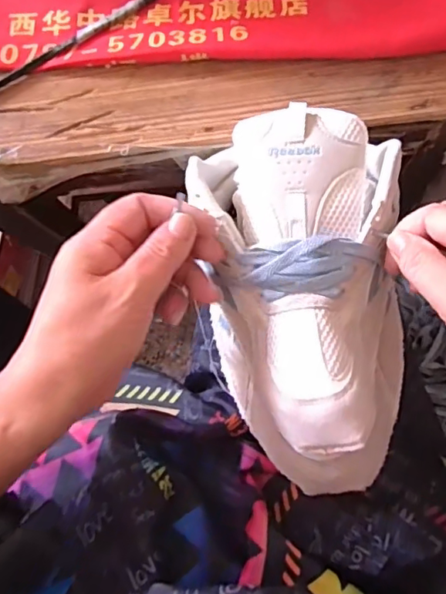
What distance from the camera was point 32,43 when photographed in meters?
0.383

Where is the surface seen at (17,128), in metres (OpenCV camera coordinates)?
(-0.149, -0.125, 0.375)

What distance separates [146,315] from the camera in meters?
0.286

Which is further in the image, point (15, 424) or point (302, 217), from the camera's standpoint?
point (302, 217)

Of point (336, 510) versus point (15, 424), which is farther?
point (336, 510)

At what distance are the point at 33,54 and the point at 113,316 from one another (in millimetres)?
237

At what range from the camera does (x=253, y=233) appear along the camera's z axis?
329 millimetres

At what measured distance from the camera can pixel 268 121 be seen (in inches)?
12.36

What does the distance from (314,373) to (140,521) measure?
5.27 inches

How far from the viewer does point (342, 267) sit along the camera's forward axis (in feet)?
1.022

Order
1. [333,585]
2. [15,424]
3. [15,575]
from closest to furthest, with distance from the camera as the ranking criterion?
1. [15,424]
2. [15,575]
3. [333,585]

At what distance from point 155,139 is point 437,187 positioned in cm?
33.6

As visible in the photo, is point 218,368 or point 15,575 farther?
point 218,368

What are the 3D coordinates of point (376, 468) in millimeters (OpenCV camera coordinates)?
(98, 105, 354)

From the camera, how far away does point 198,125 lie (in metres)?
0.369

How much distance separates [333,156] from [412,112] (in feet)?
0.338

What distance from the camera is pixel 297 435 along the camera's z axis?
30.0 centimetres

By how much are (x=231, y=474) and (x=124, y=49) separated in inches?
12.34

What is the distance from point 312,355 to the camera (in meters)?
0.301

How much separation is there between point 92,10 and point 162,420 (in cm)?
30.8

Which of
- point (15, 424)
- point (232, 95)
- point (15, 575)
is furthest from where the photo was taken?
point (232, 95)

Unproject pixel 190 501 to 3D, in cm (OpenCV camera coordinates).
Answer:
(-1.9, 12.2, 35.7)

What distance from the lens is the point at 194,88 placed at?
0.371 m
